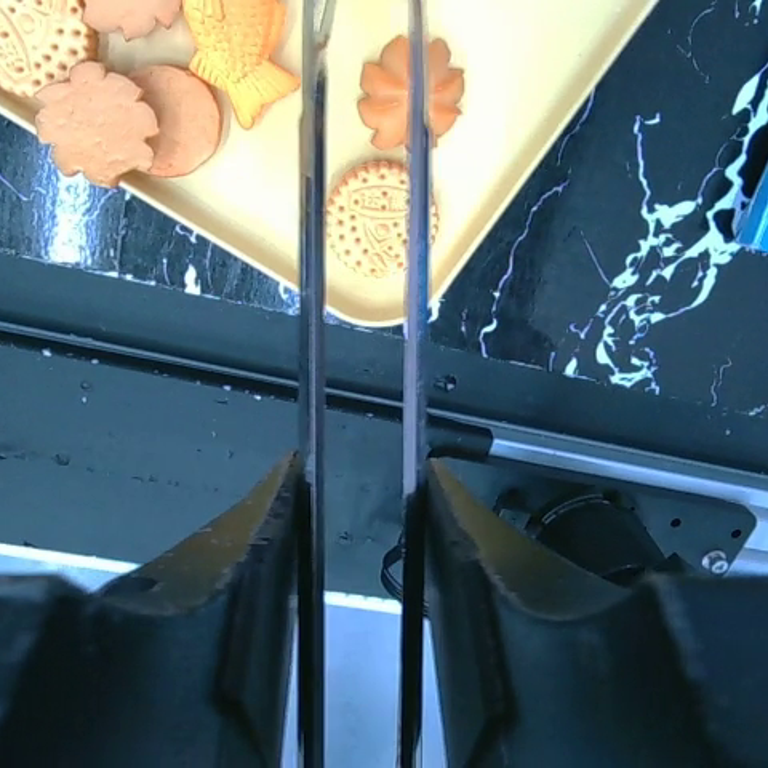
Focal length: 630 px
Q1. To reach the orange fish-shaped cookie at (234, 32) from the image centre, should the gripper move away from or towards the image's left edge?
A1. Towards.

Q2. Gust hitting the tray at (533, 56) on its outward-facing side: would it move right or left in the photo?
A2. Left.

